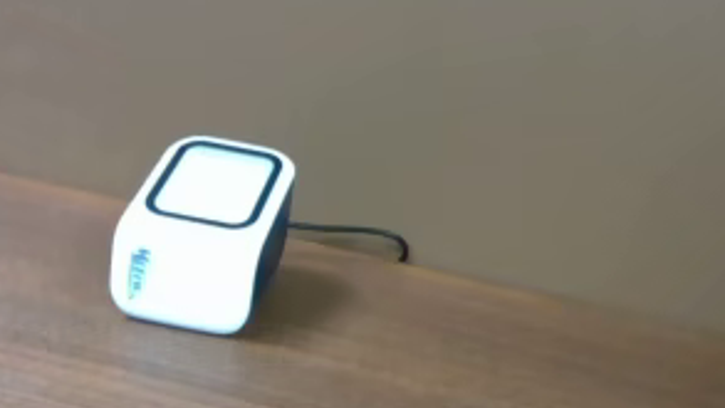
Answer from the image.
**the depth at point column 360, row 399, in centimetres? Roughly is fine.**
around 45 cm

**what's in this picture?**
a small white device with a dark-framed panel on top sits on a brown wood-look surface against a plain wall, with a black cable coming out of it.

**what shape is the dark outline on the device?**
it's a square-ish shape with rounded corners.

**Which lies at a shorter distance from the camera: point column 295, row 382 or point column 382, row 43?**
point column 295, row 382

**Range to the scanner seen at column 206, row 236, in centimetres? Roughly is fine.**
around 49 cm

